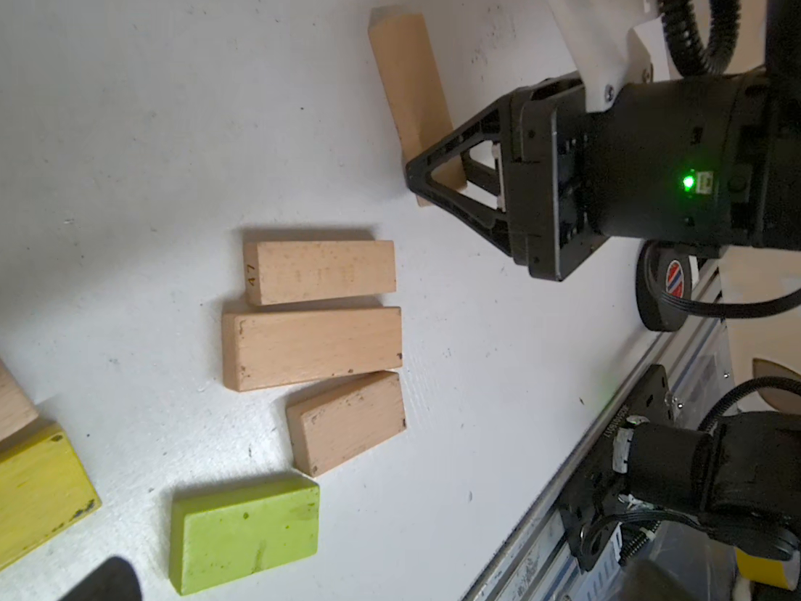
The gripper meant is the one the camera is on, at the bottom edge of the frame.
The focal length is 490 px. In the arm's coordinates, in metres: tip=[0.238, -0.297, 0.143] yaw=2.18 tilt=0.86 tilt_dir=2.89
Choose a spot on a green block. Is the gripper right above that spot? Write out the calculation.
Green block: at (244, 534)
Where the gripper would land: (168, 462)
Gap right in the picture ~ 0.025 m
Gap up in the picture ~ -0.029 m
Picture right, in the arm's axes = (cos(yaw), sin(yaw)) = (cos(2.18), sin(2.18)) = (-0.572, 0.820)
Picture up, in the arm's axes = (-sin(yaw), cos(yaw)) = (-0.820, -0.572)
Move = gap right * picture right + gap up * picture up = 0.025 * (-0.572, 0.820) + (-0.029) * (-0.820, -0.572) = (0.009, 0.037) m
New position = tip + move = (0.238, -0.297) + (0.009, 0.037) = (0.247, -0.260) m
Length of the move = sqrt(0.009**2 + 0.037**2) = 0.038 m
Lined up (within 0.02 m)? 0.038 >= 0.02, so no
